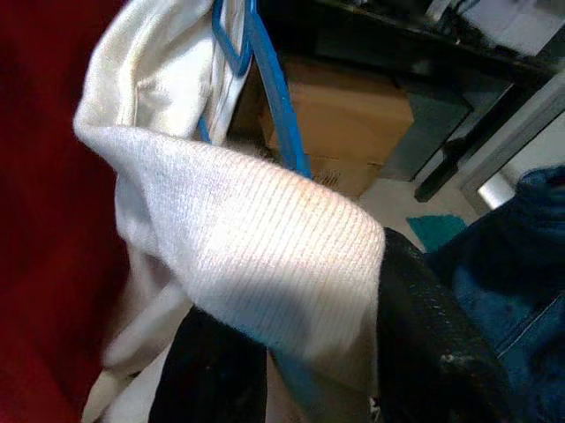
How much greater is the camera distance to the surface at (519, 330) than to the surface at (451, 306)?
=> 261 mm
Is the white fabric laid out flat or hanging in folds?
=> It is bunched and hanging in folds.
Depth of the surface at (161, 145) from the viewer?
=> 67 mm
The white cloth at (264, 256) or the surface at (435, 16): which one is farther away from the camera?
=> the surface at (435, 16)
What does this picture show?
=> A close-up of a white garment with a ribbed edge in front of a dark gripper, with a blue hanger-like piece, red fabric, blue denim and a brown cardboard box around it.
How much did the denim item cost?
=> The photo can't tell me that.
